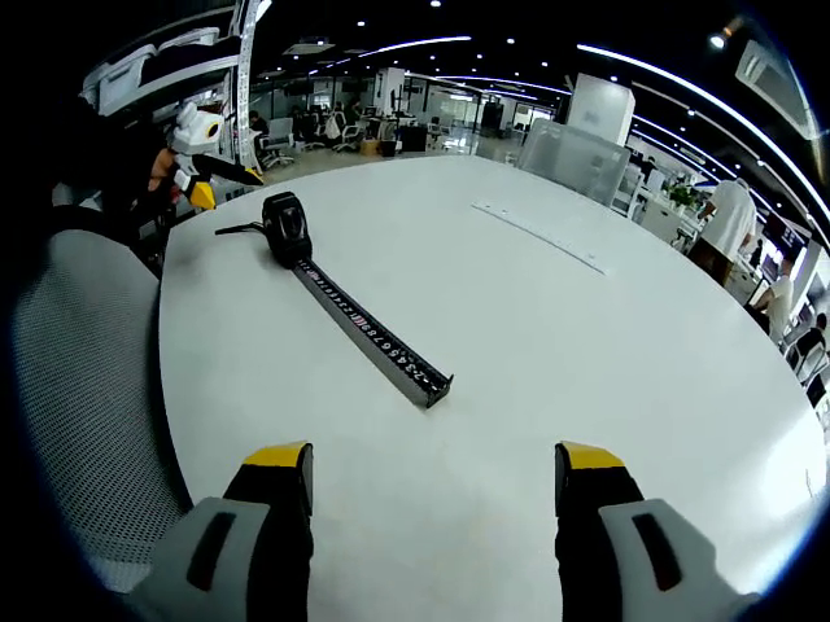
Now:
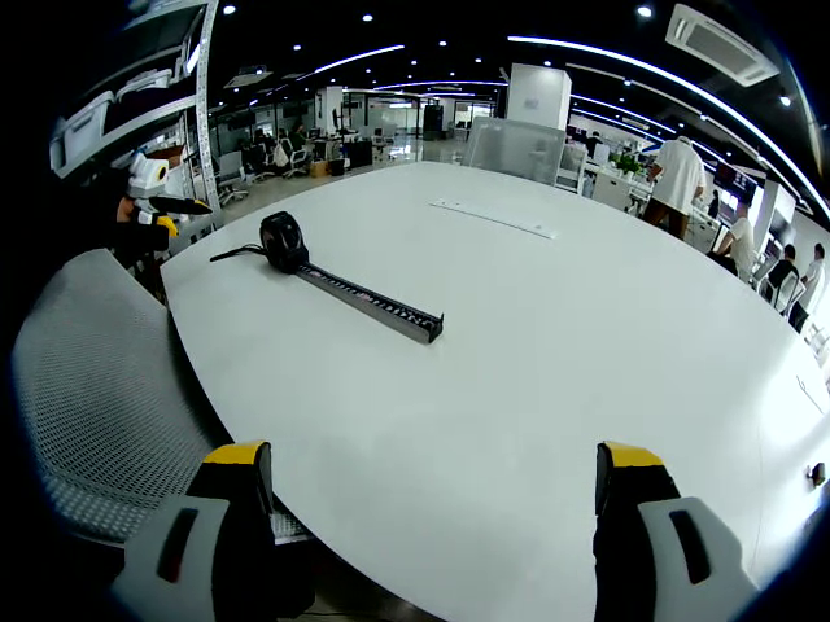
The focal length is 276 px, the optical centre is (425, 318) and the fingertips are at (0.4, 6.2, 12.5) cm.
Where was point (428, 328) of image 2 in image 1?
[428, 390]
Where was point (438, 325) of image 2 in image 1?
[443, 388]
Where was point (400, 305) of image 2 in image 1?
[401, 345]
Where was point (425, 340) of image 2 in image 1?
[423, 403]
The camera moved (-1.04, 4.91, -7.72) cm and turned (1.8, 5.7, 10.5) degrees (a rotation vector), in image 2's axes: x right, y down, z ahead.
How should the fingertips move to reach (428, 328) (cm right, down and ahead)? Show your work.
Same point in image 1: (428, 390)
Lens distortion: small
Without the rotation = (428, 390) rotated by (-1.8, -5.7, -10.5) degrees = (415, 400)
Parallax in y = 400 - 328 = 72 px
Pixels from centre = 400 - 318 = 82 px
Depth = (focal length × move down - pixels from centre × move ahead) / parallax = (276 × 4.91 - 82 × (-7.72)) / 72 = (1355.16 - (-633.04)) / 72 = 1988.2 / 72 = 27.6 cm
Right of the camera = (x - centre x) × depth / focal length = (428 - 425) × 27.6 / 276 = 0.3 cm
Down from the camera = (y - centre y) × depth / focal length = (328 - 318) × 27.6 / 276 = 1.0 cm
Offset = (right, down, depth) - fingertips = (0.3, 1.0, 27.6) - (0.4, 6.2, 12.5) = (-0.1, -5.2, 15.1) cm
Is that point where the fingertips would close? no
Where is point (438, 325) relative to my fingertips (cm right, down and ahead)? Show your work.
Same point in image 1: (443, 388)
Lens distortion: small
Without the rotation = (443, 388) rotated by (-1.8, -5.7, -10.5) degrees = (429, 395)
Parallax in y = 395 - 325 = 70 px
Pixels from centre = 395 - 318 = 77 px
Depth = (focal length × move down - pixels from centre × move ahead) / parallax = (276 × 4.91 - 77 × (-7.72)) / 70 = (1355.16 - (-594.44)) / 70 = 1949.6 / 70 = 27.9 cm
Right of the camera = (x - centre x) × depth / focal length = (438 - 425) × 27.9 / 276 = 1.3 cm
Down from the camera = (y - centre y) × depth / focal length = (325 - 318) × 27.9 / 276 = 0.7 cm
Offset = (right, down, depth) - fingertips = (1.3, 0.7, 27.9) - (0.4, 6.2, 12.5) = (0.9, -5.5, 15.4) cm
Is that point where the fingertips would close? no
